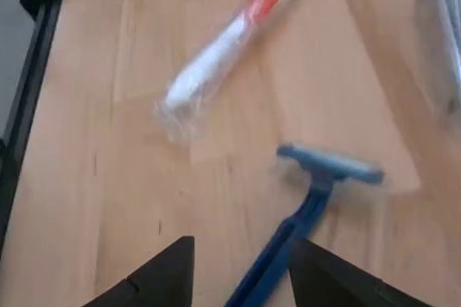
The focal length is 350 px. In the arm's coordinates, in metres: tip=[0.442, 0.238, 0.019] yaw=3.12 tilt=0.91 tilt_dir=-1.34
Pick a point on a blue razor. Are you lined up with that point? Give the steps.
Blue razor: at (292, 227)
Going straight down, the gripper lands at: (263, 269)
Gap right in the image: about 0.013 m
Gap up in the image: about 0.015 m
Image right, in the arm's axes = (cos(yaw), sin(yaw)) = (cos(3.12), sin(3.12)) = (-1.000, 0.022)
Image up, in the arm's axes = (-sin(yaw), cos(yaw)) = (-0.022, -1.000)
Move = gap right * image right + gap up * image up = 0.013 * (-1.000, 0.022) + 0.015 * (-0.022, -1.000) = (-0.013, -0.015) m
Goal = tip + move = (0.442, 0.238) + (-0.013, -0.015) = (0.429, 0.223) m
Distance to move = sqrt((-0.013)^2 + (-0.015)^2) = 0.01985 m
Lined up (within 0.02 m)? 0.01985 < 0.02, so yes
